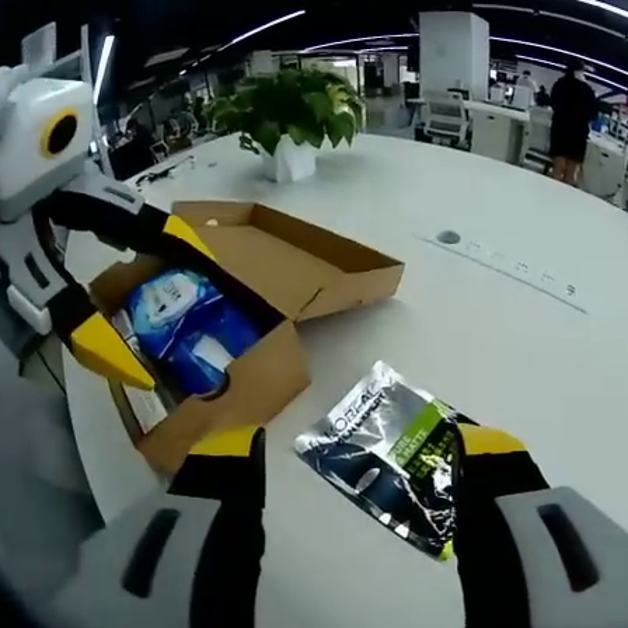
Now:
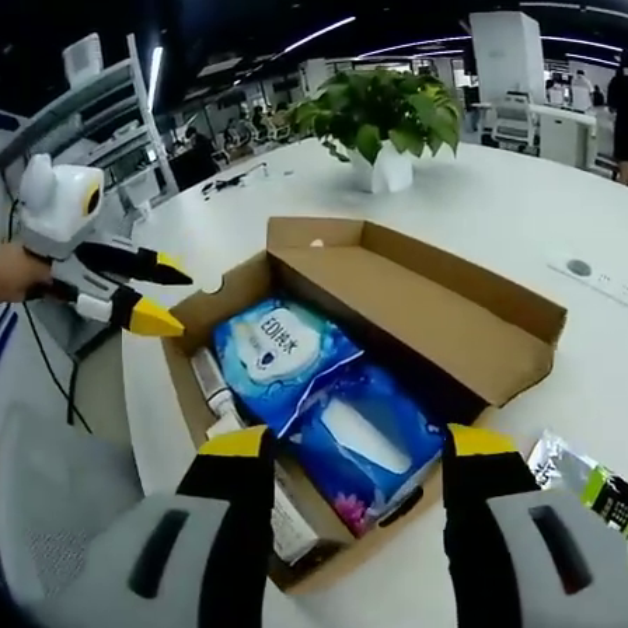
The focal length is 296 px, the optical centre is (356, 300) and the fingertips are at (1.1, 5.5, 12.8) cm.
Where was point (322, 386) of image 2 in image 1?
[192, 320]
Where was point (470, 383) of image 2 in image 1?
[279, 307]
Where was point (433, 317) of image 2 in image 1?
[280, 270]
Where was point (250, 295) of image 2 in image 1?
[157, 265]
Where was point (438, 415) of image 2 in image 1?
[262, 332]
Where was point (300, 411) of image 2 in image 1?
[175, 338]
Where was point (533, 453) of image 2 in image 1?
[360, 382]
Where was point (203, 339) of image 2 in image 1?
[122, 303]
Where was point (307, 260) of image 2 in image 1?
[200, 235]
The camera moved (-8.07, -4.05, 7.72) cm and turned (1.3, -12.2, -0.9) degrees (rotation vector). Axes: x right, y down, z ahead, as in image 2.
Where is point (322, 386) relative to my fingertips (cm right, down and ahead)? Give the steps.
In image 1: (192, 320)
Lens distortion: significant, but it mostly cancels in the depth
Corrected for the turn = (192, 320) rotated by (-1.3, 12.2, 0.9) degrees = (266, 323)
Parallax in y = 323 - 386 = -63 px
Pixels from centre = 323 - 300 = 23 px
Depth = (focal length × move down - pixels from centre × move ahead) / parallax = (296 × (-4.05) - 23 × 7.72) / (-63) = (-1198.8 - 177.56) / (-63) = -1376.36 / (-63) = 21.8 cm
Right of the camera ≈ -2.6 cm
Down from the camera ≈ 6.6 cm
Offset = (right, down, depth) - fingertips = (-2.6, 6.6, 21.8) - (1.1, 5.5, 12.8) = (-3.7, 1.1, 9.0) cm
Between the fingers? no
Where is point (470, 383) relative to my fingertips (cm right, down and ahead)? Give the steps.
In image 1: (279, 307)
Lens distortion: too large to triangulate
Depth by eye ≈ 16.2 cm
Right of the camera ≈ 6.8 cm
Down from the camera ≈ 4.9 cm
Offset = (right, down, depth) - fingertips = (6.8, 4.9, 16.2) - (1.1, 5.5, 12.8) = (5.7, -0.6, 3.4) cm
Between the fingers? no
